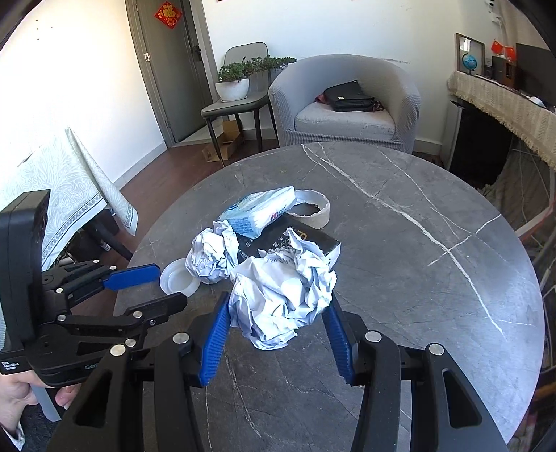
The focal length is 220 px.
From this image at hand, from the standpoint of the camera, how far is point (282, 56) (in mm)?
1219

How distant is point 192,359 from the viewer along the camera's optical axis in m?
0.066

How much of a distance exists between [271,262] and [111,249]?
136.8 centimetres

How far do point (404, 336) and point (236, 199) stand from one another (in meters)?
0.233

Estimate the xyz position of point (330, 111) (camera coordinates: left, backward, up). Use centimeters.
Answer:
(-26.6, -100.6, 58.3)

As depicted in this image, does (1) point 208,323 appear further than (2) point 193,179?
No

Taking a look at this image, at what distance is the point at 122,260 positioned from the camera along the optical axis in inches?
38.15

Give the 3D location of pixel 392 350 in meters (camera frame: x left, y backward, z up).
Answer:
(-0.041, -0.062, -0.043)

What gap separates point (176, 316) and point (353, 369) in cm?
15.5

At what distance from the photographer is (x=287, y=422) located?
9.8 cm

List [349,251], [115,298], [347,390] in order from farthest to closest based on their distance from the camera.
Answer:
1. [115,298]
2. [349,251]
3. [347,390]

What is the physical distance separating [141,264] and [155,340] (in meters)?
0.100

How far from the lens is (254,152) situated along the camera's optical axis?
1584 millimetres

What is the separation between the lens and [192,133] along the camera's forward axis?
234.7cm

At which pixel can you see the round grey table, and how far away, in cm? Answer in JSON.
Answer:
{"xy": [422, 282], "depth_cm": 15.4}

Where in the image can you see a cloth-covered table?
(41, 184)

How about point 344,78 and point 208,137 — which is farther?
point 208,137

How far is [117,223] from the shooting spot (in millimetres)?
1237

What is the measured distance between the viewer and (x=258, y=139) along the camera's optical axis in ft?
4.220

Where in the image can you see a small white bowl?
(311,212)

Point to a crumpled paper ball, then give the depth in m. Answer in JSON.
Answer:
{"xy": [282, 293], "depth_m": 0.092}
